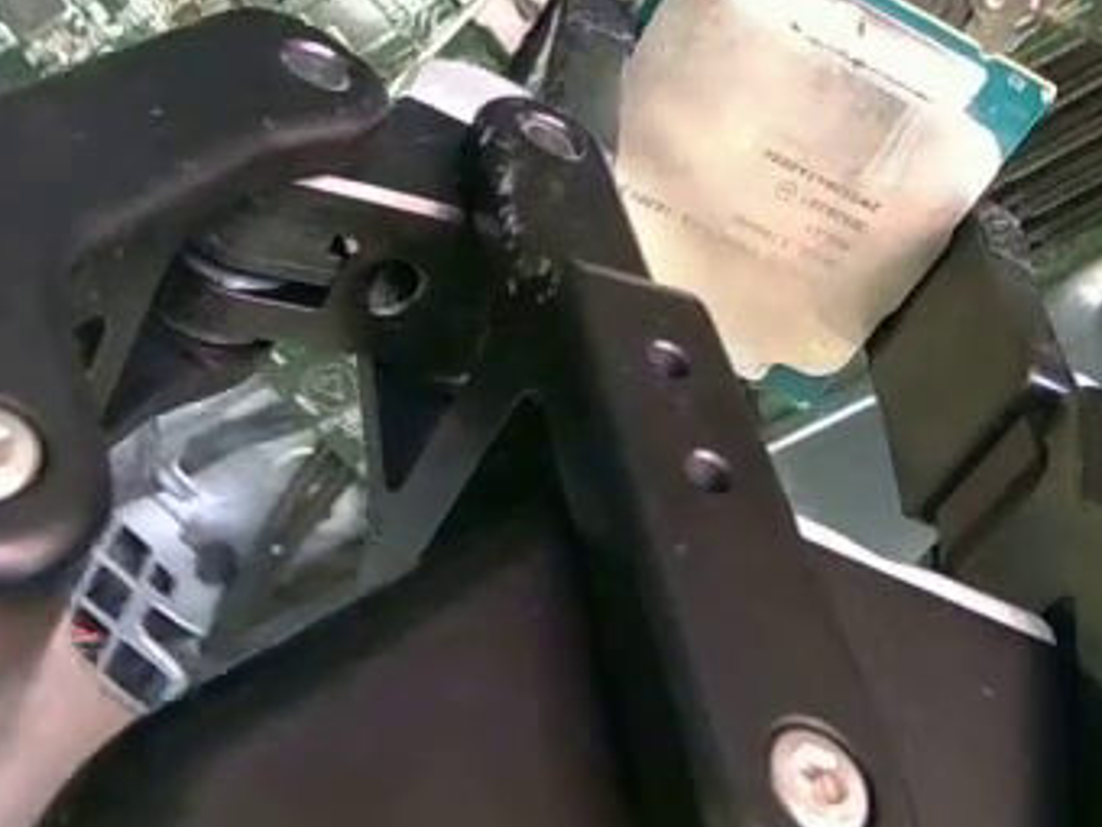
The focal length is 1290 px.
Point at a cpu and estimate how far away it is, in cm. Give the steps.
Pixel: (798, 179)
Endpoints: (625, 72), (939, 254)
Span in pixels = sqrt((939 - 625)**2 + (254 - 72)**2) = 363 px
Actual span ~ 4.3 cm
Distance from the camera = focal length * actual span / span in pixels = 1290 * 4.3 / 363 = 15.3 cm
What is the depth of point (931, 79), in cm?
14.1
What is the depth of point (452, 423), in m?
0.10
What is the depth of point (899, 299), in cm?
15.5
